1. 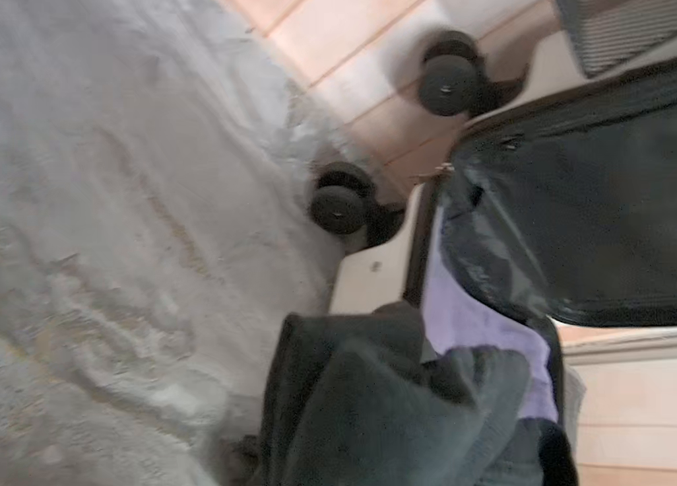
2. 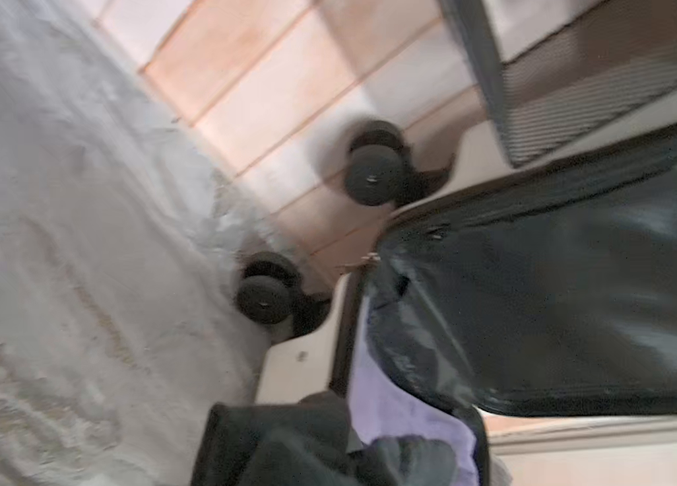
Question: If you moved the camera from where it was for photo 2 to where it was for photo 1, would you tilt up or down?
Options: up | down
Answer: down

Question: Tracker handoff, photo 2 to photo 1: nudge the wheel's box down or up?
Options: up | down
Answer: up

